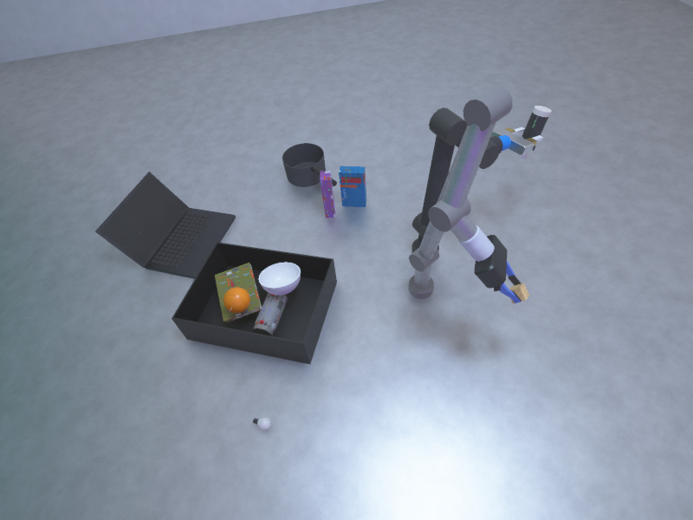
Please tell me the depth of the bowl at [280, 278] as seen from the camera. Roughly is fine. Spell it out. one hundred thirty-two centimetres
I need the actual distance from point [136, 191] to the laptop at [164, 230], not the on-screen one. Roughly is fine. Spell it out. seventeen centimetres
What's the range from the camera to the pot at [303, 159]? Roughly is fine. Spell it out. one hundred eighty centimetres
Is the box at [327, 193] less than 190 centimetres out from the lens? yes
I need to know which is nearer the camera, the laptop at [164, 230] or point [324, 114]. the laptop at [164, 230]
